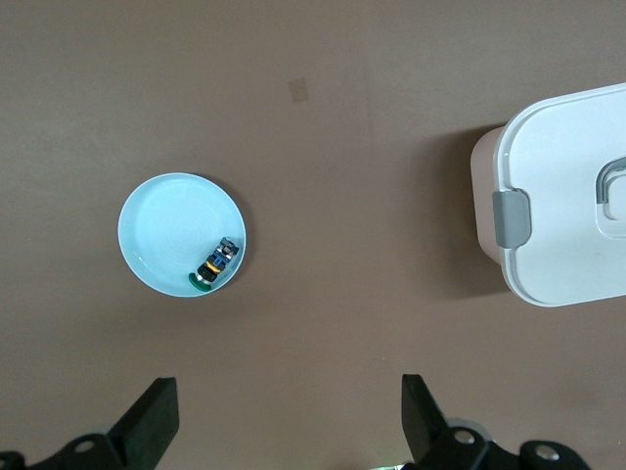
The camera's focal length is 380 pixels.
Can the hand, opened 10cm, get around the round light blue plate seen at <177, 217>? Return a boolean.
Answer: False
